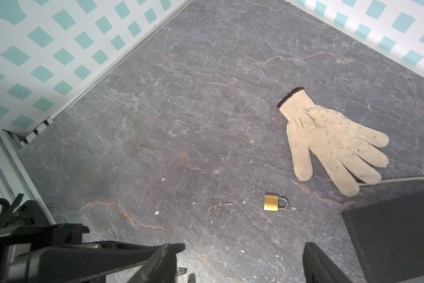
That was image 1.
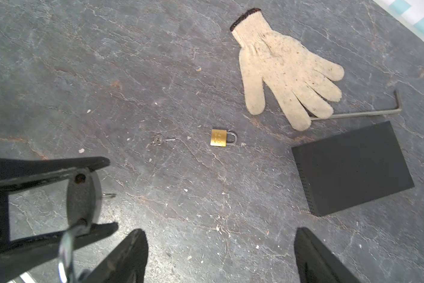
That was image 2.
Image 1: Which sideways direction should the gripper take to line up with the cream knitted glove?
right

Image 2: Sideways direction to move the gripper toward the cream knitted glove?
right

